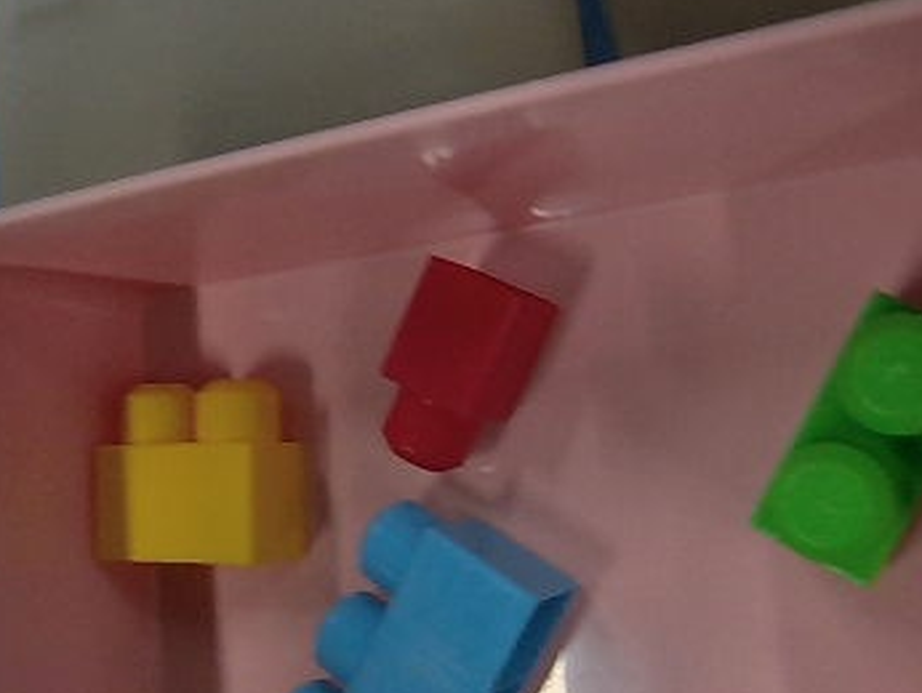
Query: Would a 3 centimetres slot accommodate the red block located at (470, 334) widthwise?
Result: nope
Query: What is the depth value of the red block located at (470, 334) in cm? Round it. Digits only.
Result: 35
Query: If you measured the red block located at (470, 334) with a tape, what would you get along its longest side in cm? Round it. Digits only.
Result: 6
